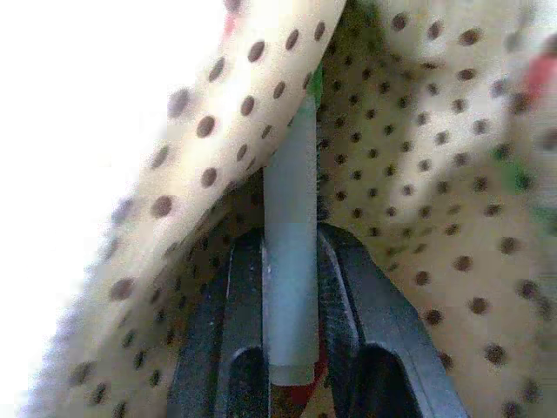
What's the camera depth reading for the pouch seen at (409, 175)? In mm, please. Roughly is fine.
97
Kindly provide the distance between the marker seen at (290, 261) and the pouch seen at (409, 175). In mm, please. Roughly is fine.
43
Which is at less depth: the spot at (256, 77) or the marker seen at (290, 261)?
spot at (256, 77)
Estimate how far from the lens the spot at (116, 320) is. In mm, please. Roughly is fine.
64
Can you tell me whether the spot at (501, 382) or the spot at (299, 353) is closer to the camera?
spot at (501, 382)
